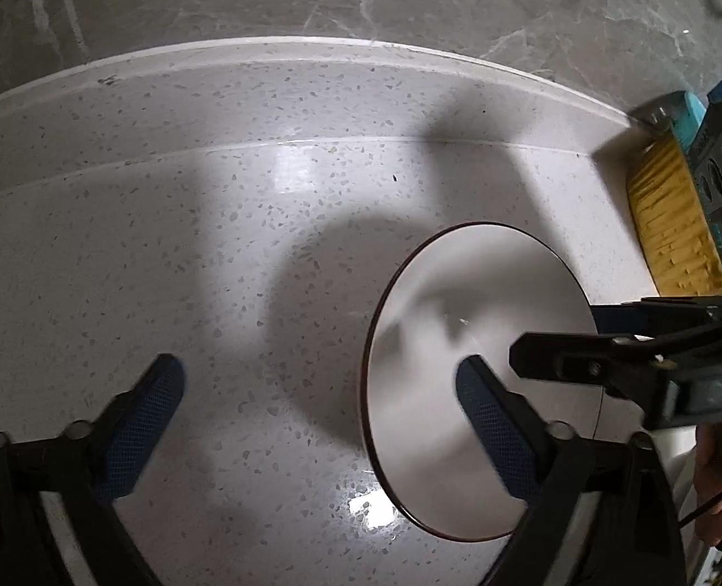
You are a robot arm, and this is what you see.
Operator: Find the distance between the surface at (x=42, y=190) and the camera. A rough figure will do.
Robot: From where the picture was taken, the surface at (x=42, y=190) is about 0.13 metres away.
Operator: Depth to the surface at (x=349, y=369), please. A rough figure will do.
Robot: The camera sees the surface at (x=349, y=369) at a depth of 0.16 metres.
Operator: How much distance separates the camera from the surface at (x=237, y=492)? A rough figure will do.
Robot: The z-distance from the camera to the surface at (x=237, y=492) is 0.13 metres.
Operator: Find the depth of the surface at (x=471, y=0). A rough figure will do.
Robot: The surface at (x=471, y=0) sits 0.12 metres from the camera.
